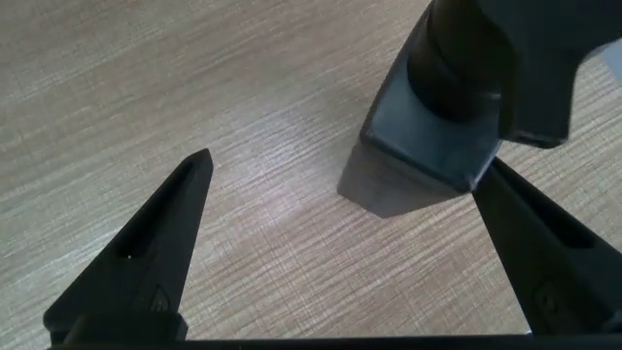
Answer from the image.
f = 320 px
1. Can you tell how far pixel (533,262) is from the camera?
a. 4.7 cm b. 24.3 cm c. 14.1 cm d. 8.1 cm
d.
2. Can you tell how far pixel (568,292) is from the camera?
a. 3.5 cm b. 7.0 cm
b.
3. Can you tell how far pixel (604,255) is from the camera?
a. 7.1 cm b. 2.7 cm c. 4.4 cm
a.
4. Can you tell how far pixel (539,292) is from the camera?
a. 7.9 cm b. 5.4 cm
a.
